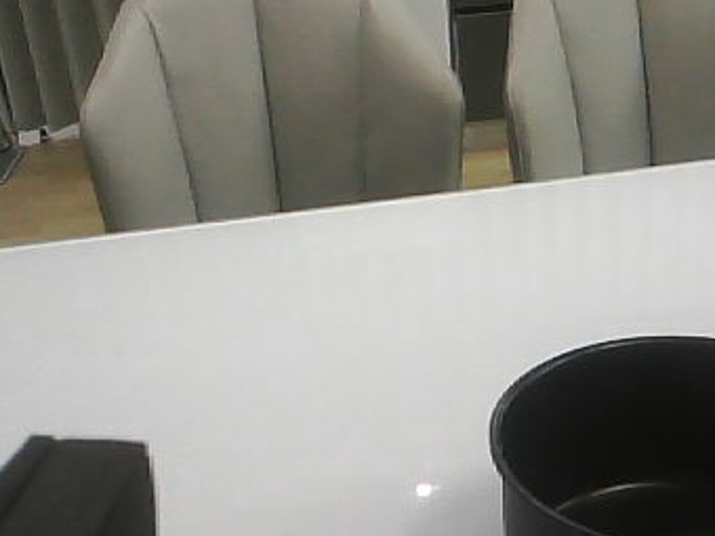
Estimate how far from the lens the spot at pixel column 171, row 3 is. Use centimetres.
Roughly 139cm.
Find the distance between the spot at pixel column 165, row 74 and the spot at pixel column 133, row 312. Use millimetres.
Estimated: 656mm.
